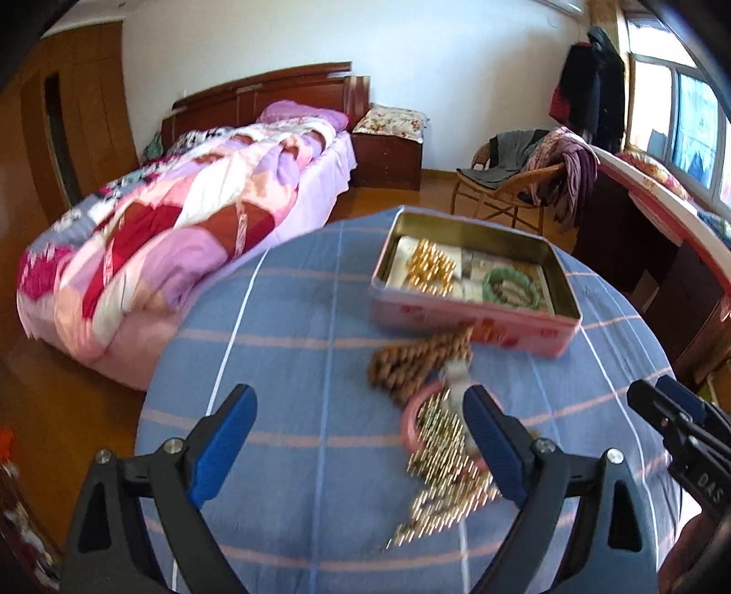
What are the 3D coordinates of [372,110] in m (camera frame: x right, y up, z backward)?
(0.120, 1.528, -1.728)

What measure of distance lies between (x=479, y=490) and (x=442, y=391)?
8.0cm

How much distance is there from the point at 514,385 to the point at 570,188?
105.6 centimetres

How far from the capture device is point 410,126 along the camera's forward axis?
167.6 cm

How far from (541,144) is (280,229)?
1108mm

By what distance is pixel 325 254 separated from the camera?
0.327 metres

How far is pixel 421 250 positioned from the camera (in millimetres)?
291

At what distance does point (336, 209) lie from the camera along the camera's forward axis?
1.789m

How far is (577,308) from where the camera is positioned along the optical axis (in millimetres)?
201

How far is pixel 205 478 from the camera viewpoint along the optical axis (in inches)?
2.44

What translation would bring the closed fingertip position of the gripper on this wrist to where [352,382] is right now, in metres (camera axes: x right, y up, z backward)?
(-0.003, -0.021, -0.086)

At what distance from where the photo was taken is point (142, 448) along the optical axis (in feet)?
0.507

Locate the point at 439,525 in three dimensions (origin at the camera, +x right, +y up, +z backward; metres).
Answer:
(0.052, -0.134, -0.131)

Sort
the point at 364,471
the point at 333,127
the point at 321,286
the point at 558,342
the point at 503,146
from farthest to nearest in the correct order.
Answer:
the point at 333,127 → the point at 503,146 → the point at 321,286 → the point at 558,342 → the point at 364,471

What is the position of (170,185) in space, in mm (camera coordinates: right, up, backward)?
(-615, 416, -703)

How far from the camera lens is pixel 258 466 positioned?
162 millimetres

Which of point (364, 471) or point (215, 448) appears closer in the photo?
point (215, 448)

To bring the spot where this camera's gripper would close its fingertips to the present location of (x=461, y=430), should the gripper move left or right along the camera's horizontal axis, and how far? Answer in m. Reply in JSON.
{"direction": "right", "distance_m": 0.070}

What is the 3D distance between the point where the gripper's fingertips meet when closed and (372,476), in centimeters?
8.2

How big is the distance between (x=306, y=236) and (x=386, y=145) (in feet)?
6.003

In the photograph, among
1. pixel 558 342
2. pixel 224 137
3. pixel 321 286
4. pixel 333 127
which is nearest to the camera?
pixel 558 342

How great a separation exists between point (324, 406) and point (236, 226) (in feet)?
1.671

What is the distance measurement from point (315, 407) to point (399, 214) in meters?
0.233

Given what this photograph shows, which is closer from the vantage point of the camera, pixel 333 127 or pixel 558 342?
pixel 558 342

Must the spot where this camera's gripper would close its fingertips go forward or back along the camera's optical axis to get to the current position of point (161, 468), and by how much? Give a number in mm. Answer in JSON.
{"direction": "back", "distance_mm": 76}

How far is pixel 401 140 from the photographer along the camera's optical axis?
1.727 metres

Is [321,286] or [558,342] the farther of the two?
[321,286]
